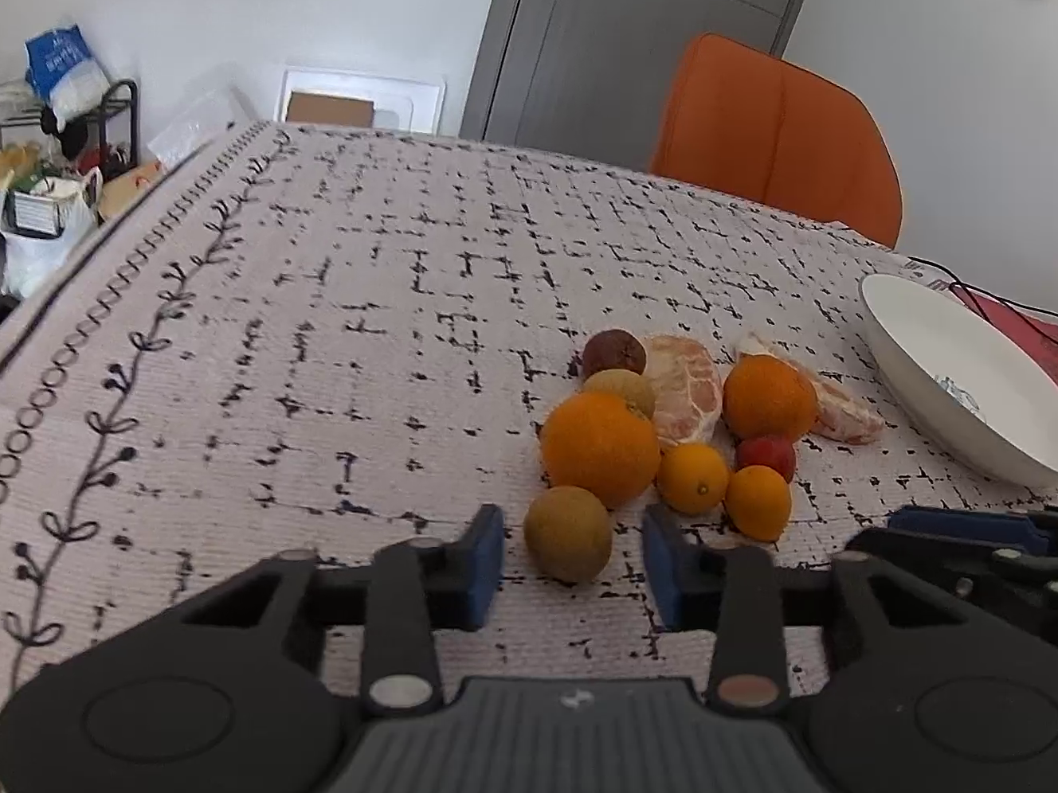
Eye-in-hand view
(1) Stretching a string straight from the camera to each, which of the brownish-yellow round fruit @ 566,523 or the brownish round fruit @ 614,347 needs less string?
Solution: the brownish-yellow round fruit
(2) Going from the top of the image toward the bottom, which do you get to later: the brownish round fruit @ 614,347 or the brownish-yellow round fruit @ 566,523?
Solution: the brownish-yellow round fruit
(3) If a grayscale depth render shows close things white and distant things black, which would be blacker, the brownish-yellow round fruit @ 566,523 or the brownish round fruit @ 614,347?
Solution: the brownish round fruit
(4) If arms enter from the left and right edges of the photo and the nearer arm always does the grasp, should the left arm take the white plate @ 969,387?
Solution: no
